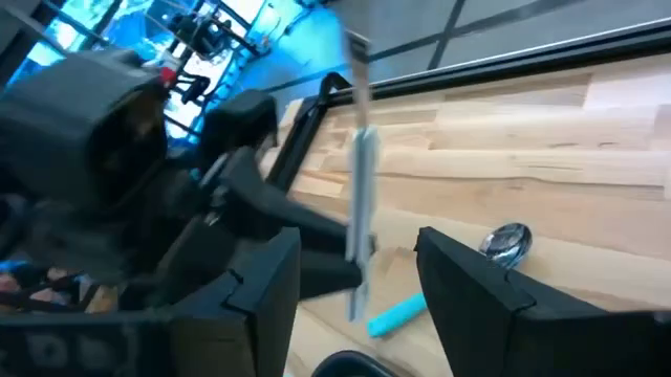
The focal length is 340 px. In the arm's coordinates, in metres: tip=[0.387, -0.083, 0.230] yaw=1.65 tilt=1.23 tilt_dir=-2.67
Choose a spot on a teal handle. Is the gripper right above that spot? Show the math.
Teal handle: pixel (409, 308)
Where the gripper would land: (606, 362)
Gap right in the image ~ -0.145 m
Gap up in the image ~ 0.073 m
Image right, in the arm's axes = (cos(yaw), sin(yaw)) = (cos(1.65), sin(1.65)) = (-0.079, 0.997)
Image up, in the arm's axes = (-sin(yaw), cos(yaw)) = (-0.997, -0.079)
Move = gap right * image right + gap up * image up = -0.145 * (-0.079, 0.997) + 0.073 * (-0.997, -0.079) = (-0.061, -0.150) m
Goal = tip + move = (0.387, -0.083) + (-0.061, -0.150) = (0.326, -0.233) m
Distance to move = sqrt((-0.061)**2 + (-0.150)**2) = 0.162 m
Lined up (within 0.02 m)? 0.162 >= 0.02, so no
